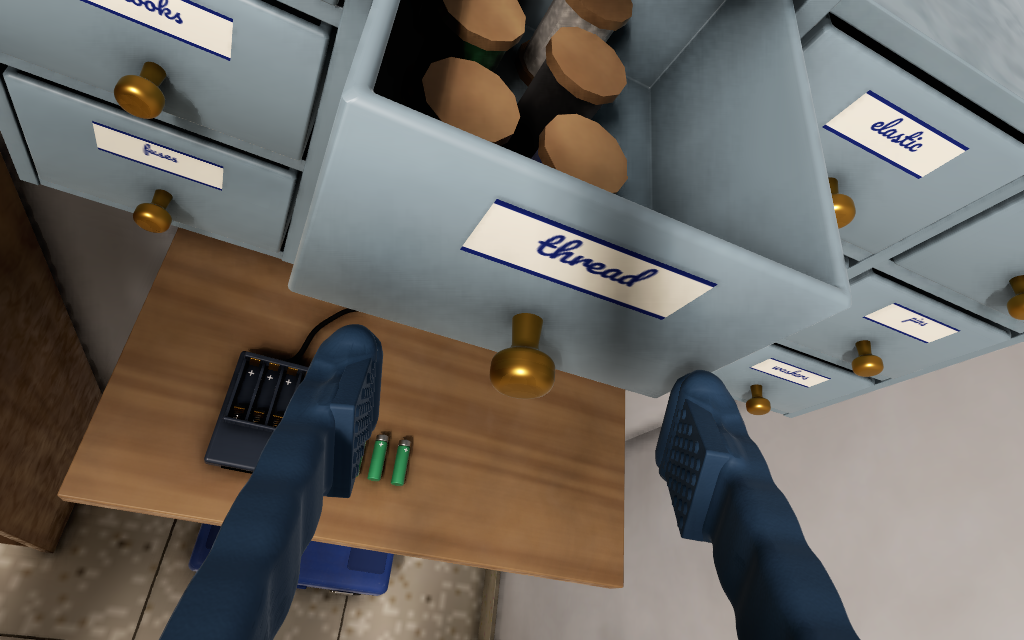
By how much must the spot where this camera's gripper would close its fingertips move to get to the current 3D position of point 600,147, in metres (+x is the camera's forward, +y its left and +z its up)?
(0.012, -0.024, 0.077)

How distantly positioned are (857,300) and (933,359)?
0.107m

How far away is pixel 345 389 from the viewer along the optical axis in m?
0.141

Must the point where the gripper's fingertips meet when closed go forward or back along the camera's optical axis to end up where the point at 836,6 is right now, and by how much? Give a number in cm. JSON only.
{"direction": "forward", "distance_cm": 3.5}

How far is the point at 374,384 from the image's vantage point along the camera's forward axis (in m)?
0.165

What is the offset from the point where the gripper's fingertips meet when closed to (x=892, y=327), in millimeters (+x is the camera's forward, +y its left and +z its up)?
(209, -239, 19)

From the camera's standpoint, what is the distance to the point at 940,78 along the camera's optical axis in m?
0.231

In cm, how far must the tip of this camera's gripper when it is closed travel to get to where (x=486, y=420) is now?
57.9

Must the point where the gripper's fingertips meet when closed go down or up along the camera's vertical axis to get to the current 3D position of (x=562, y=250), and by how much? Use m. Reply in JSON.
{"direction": "up", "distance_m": 0.040}

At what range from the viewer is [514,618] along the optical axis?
1.381 meters

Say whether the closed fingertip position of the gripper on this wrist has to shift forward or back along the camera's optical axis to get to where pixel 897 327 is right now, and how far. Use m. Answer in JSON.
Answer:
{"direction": "forward", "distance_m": 0.209}

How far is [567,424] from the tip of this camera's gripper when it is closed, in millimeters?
631

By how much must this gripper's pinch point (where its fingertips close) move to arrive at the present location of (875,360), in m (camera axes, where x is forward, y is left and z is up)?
(0.215, -0.232, -0.003)

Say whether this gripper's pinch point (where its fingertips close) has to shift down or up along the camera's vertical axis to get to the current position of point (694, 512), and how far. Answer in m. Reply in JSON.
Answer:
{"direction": "down", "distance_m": 0.022}

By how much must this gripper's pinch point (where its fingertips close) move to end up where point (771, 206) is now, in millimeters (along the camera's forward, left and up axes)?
(9, -76, 58)

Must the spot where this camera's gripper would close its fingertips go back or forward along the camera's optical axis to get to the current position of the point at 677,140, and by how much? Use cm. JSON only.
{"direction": "forward", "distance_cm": 7.3}

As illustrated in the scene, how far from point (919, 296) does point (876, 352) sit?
0.236 feet

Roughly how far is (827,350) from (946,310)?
7.6 cm

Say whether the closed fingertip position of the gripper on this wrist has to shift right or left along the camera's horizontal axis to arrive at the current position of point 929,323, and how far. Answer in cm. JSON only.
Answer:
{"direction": "right", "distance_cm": 25.7}

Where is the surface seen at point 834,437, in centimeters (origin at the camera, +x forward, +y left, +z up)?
(75.9, -40.6, -14.8)
